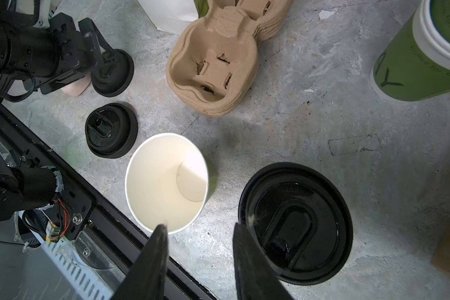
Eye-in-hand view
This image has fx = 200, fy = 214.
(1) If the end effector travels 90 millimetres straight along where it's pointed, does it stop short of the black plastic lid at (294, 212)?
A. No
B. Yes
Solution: A. No
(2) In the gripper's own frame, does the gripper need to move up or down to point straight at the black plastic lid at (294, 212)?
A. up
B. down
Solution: B. down
